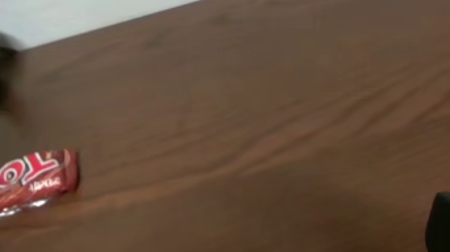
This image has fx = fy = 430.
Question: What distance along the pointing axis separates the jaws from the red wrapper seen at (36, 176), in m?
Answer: Around 0.204 m

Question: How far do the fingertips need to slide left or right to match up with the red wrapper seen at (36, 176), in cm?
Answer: 13.7 cm left

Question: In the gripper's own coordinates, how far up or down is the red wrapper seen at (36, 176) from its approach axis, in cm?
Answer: 13.9 cm down

